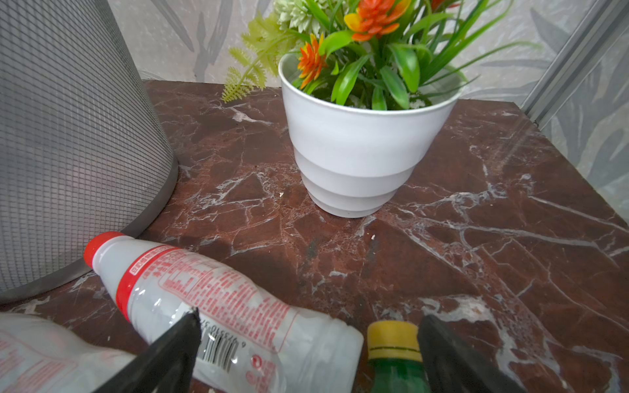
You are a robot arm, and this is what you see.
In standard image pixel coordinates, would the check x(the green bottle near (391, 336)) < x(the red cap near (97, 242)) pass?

no

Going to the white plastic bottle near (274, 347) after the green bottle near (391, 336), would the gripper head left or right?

left

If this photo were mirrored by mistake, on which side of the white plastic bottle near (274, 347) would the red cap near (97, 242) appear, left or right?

right

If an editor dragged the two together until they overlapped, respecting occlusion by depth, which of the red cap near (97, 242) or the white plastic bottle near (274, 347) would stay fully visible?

the white plastic bottle

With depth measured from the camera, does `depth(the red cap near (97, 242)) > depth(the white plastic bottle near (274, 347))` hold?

yes

